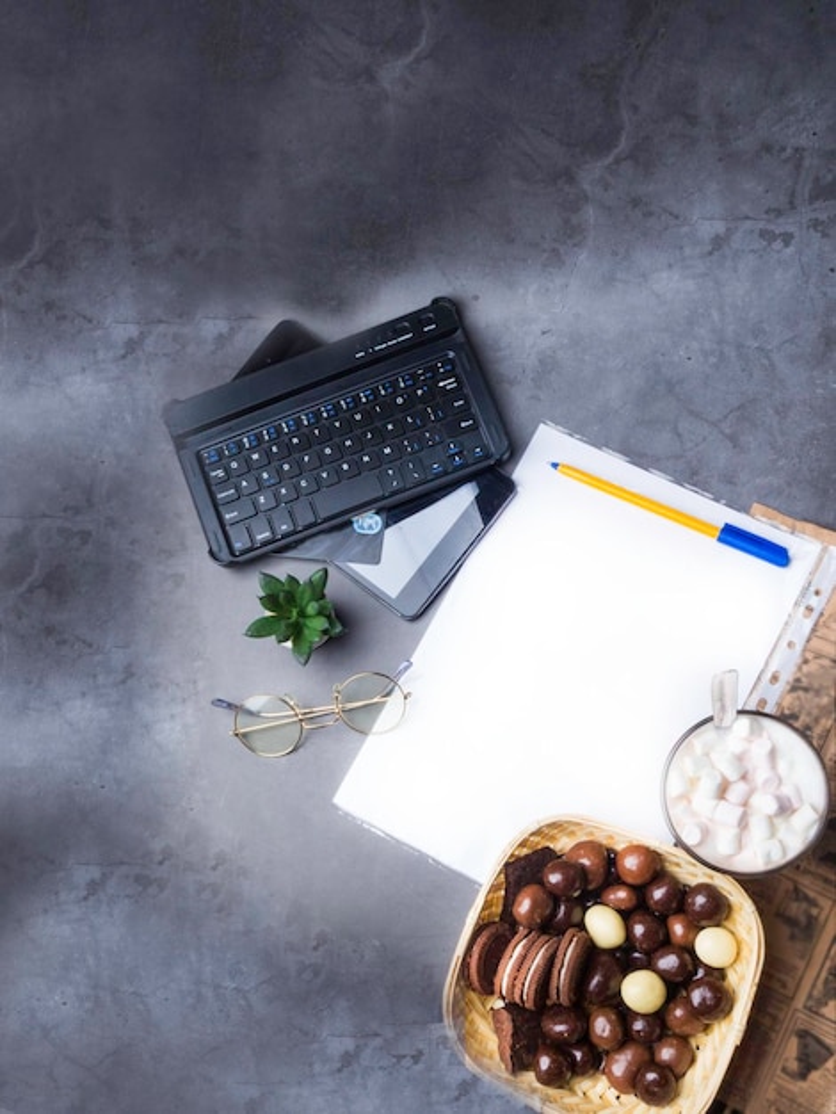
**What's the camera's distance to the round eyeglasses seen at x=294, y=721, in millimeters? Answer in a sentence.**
The range from the camera to the round eyeglasses seen at x=294, y=721 is 1076 mm.

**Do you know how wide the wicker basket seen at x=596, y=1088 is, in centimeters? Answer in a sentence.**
The span of the wicker basket seen at x=596, y=1088 from edge to edge is 18.9 cm.

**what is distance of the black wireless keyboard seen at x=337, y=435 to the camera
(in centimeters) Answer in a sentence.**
The black wireless keyboard seen at x=337, y=435 has a depth from the camera of 106.8 cm.

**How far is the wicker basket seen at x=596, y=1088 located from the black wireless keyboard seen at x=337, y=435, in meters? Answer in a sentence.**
The real-world distance between the wicker basket seen at x=596, y=1088 and the black wireless keyboard seen at x=337, y=435 is approximately 0.427 m.

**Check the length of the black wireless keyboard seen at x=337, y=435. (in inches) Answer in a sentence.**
In real life, the black wireless keyboard seen at x=337, y=435 is about 7.7 in long.

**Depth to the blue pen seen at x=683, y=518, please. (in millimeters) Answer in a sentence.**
From the lens, the blue pen seen at x=683, y=518 is about 1055 mm away.

